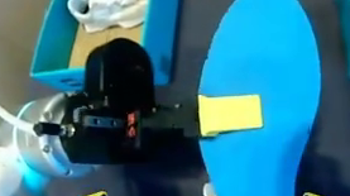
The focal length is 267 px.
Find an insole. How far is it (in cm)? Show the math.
Pixel: (272, 50)
Opposite edges: (202, 138), (306, 138)
Span in pixels = 306 - 202 = 104 px
Physical span ≈ 7.2 cm
Distance = focal length × physical span / span in pixels = 267 × 7.2 / 104 = 18.5 cm
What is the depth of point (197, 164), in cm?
56.2
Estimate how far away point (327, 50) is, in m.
0.54
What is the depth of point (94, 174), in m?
0.63
